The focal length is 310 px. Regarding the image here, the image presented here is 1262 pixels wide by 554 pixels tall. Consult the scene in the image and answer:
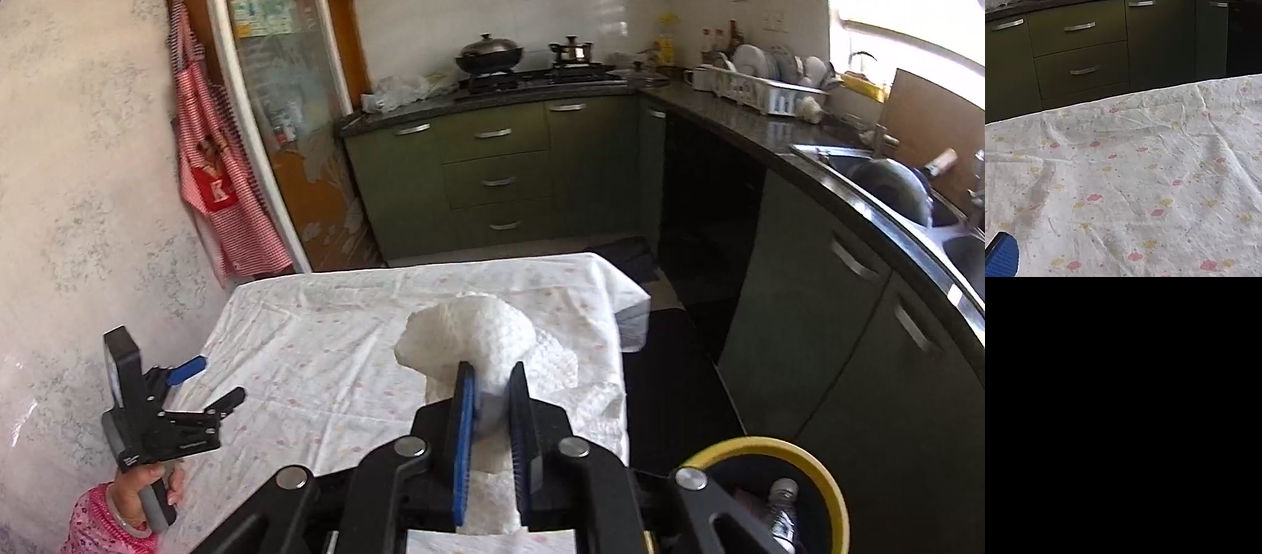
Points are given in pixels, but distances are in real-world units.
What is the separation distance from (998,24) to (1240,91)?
121.2 cm

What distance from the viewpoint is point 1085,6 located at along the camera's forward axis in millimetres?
1342

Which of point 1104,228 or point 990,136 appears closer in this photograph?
point 1104,228

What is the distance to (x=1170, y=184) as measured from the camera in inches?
9.94

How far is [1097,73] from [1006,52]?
46.9cm

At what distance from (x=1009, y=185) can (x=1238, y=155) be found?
0.22 meters

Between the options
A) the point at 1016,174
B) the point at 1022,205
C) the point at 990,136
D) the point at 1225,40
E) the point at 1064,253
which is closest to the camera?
the point at 1064,253

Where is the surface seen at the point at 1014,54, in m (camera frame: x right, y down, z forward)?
(-0.504, -0.392, 1.321)

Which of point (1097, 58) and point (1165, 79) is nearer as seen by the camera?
point (1097, 58)

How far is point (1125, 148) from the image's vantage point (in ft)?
0.99

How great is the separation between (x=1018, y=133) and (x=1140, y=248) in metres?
0.18

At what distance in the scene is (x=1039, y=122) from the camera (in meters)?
0.32

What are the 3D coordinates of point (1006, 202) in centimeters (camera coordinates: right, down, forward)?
(-10.1, 5.4, 24.5)

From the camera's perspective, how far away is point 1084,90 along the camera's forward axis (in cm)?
152.8

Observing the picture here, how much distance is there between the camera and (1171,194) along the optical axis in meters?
0.24

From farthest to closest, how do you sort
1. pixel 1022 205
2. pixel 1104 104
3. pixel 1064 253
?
1. pixel 1104 104
2. pixel 1022 205
3. pixel 1064 253

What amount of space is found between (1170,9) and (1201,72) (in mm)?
400

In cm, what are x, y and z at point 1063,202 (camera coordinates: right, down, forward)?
(-4.9, 5.2, 24.2)

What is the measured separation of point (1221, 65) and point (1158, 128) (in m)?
1.28

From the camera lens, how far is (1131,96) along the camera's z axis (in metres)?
0.35

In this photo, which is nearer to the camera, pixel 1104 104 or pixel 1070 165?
pixel 1070 165

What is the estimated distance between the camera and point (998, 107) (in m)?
1.41

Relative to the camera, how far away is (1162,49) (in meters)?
1.57
